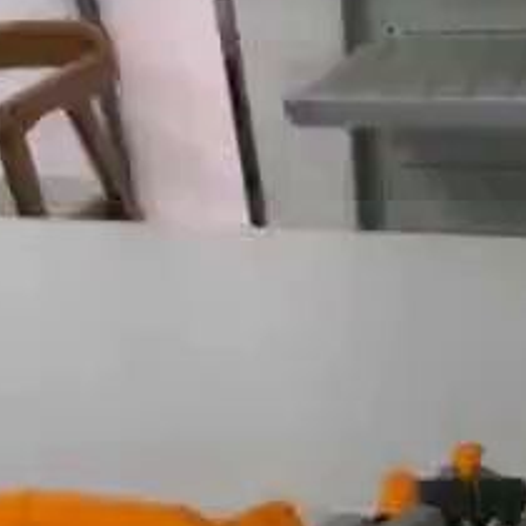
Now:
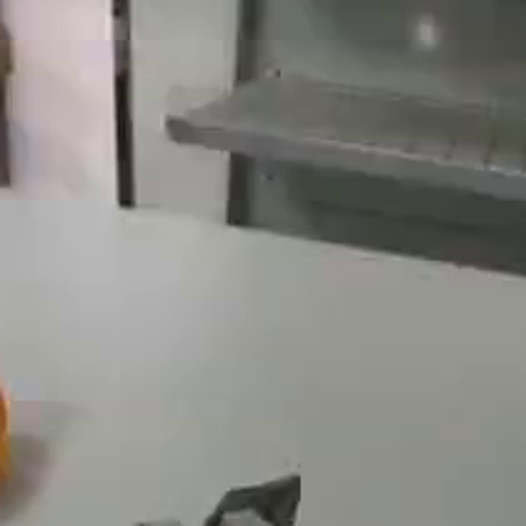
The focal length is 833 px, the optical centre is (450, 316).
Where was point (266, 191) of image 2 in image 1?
[394, 163]
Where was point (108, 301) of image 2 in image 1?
[270, 360]
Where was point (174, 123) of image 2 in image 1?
[291, 105]
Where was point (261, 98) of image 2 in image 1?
[378, 62]
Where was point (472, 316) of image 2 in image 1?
out of view
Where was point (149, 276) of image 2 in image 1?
[311, 315]
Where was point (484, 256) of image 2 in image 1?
out of view
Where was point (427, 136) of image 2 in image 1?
out of view
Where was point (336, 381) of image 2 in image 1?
out of view
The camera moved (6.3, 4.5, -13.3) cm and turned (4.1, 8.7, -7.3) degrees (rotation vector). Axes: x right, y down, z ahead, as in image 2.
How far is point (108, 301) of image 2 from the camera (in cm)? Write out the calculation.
In image 1: (270, 360)
Lens distortion: small
Without the rotation = (270, 360) rotated by (-4.1, -8.7, 7.3) degrees = (123, 391)
Shift in y = 391 − 301 = 90 px
Pixels from centre = 391 − 316 = 75 px
Depth = (focal length × move down − pixels from centre × move ahead) ÷ shift = (833 × 4.5 − 75 × (-13.3)) ÷ 90 = (3748.5 − (-997.5)) ÷ 90 = 4746 ÷ 90 = 52.7 cm
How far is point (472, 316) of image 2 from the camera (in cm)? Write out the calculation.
In image 1: out of view, so can't triangulate
Depth by eye ≈ 58.4 cm
